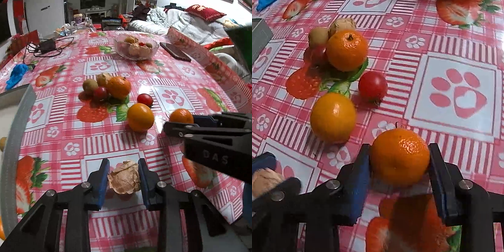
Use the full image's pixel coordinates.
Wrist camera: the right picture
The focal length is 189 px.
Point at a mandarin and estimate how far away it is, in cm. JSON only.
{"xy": [399, 153], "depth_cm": 9.5}
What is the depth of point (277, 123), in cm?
15.3
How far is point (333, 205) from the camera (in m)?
0.066
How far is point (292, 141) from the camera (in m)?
0.143
